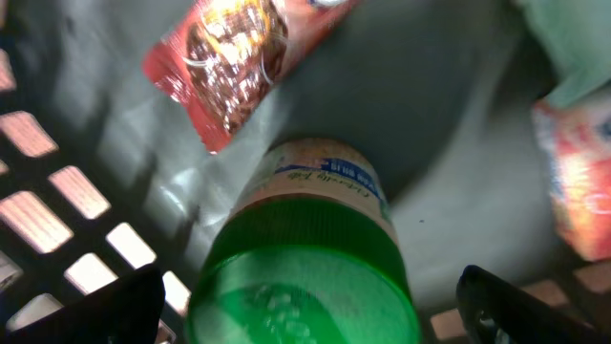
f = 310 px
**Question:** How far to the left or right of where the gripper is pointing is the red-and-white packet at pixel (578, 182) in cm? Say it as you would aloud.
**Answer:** right by eleven centimetres

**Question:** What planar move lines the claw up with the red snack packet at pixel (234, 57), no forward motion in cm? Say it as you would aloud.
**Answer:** left by three centimetres, up by six centimetres

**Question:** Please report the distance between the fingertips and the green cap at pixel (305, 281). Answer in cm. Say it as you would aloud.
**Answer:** two centimetres

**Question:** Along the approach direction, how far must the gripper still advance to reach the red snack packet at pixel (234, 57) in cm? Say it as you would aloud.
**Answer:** six centimetres

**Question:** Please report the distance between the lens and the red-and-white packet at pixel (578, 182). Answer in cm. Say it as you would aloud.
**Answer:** thirteen centimetres

